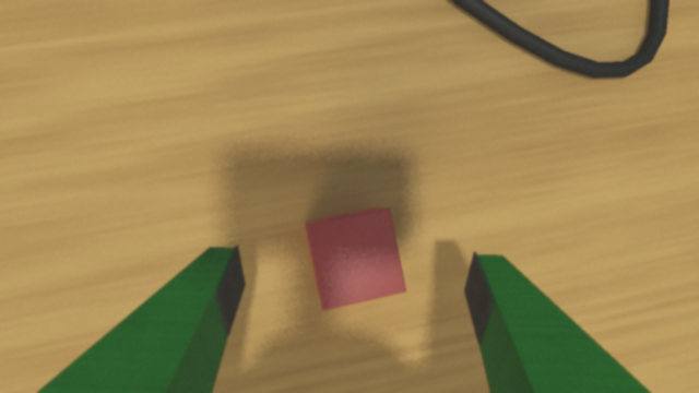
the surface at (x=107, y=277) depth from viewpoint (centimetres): 13.2
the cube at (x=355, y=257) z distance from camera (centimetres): 11.6
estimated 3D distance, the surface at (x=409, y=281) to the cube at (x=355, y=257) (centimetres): 3.6
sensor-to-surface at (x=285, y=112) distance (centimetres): 14.0
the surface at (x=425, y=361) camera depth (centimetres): 14.4
